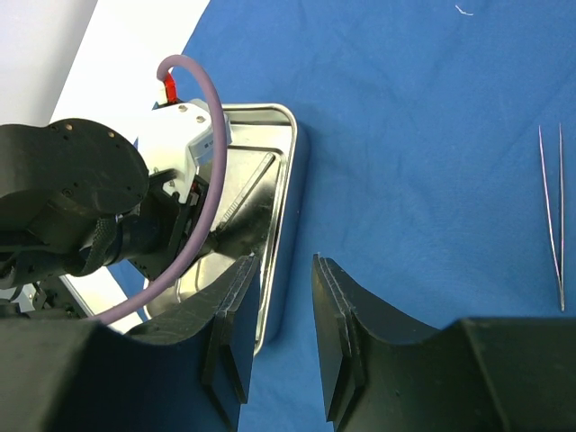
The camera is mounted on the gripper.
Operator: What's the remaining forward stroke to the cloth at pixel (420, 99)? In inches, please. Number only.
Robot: 7.3
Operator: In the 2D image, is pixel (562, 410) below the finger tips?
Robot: yes
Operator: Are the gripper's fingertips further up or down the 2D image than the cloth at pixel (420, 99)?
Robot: down
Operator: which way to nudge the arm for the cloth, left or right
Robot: right
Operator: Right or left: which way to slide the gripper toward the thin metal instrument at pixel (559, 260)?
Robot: right
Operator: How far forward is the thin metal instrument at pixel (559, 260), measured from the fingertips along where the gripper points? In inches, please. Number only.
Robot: 2.0
